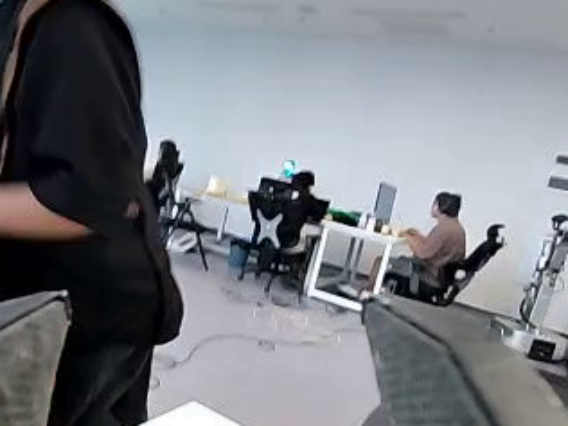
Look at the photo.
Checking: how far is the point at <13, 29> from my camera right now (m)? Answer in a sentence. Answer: The point at <13, 29> lies at roughly 0.749m from the camera.
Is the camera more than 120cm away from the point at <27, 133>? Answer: no
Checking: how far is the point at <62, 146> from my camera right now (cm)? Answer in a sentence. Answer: The point at <62, 146> appears at a camera distance of 71.3cm.
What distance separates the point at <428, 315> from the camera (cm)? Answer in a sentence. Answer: Seen from the camera, the point at <428, 315> lies at a depth of 8.4cm.
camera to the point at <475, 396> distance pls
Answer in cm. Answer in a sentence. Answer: From the lens, the point at <475, 396> is about 6.6cm away.
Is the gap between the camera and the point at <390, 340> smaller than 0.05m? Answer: no
